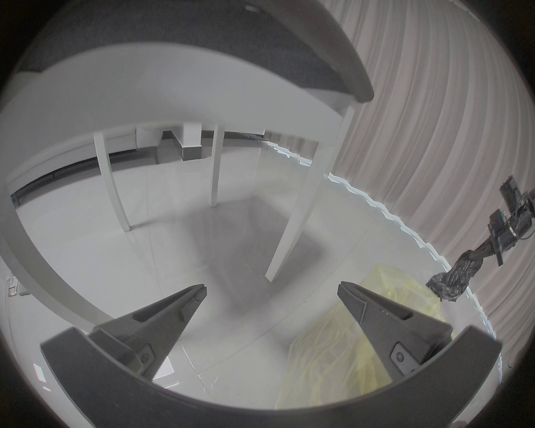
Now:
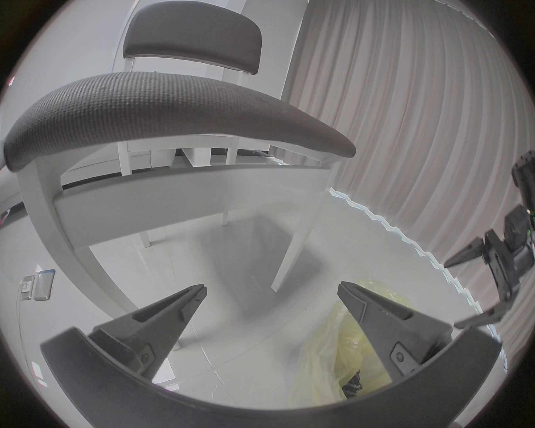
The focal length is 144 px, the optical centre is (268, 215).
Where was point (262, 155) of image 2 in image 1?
[257, 139]
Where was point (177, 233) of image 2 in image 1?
[161, 216]
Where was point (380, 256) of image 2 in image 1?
[382, 243]
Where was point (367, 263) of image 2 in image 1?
[369, 250]
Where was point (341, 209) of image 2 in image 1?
[340, 194]
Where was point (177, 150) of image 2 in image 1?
[166, 133]
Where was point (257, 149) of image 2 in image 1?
[251, 132]
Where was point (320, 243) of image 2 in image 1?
[319, 228]
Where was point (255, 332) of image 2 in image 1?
[248, 329]
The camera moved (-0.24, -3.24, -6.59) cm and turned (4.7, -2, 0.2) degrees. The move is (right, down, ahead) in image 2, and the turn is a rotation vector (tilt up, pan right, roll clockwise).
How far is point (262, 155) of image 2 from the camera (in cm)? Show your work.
In image 1: (257, 139)
Lens distortion: too large to triangulate
Depth ≈ 209.6 cm
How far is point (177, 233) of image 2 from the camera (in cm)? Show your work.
In image 1: (161, 216)
Lens distortion: too large to triangulate
Depth ≈ 53.4 cm
